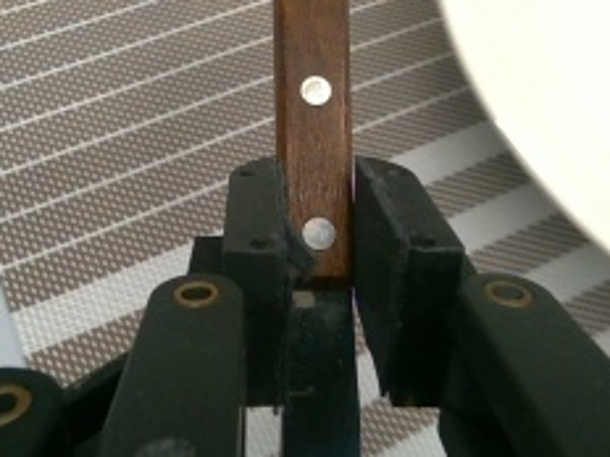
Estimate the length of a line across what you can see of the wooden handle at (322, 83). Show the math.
Actual size ≈ 1.3 cm
Opposite edges: (277, 84), (348, 83)
Size in the image = sqrt((348 - 277)^2 + (84 - 83)^2) = 71 px
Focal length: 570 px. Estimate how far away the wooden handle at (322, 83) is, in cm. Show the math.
Distance from the camera = focal length * actual size / size in the image = 570 * 1.3 / 71 = 10.4 cm
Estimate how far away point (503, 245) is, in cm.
16.2
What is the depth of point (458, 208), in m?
0.17
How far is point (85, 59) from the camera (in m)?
0.17
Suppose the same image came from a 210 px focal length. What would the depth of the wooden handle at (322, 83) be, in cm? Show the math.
Distance from the camera = focal length * actual size / size in the image = 210 * 1.3 / 71 = 3.8 cm
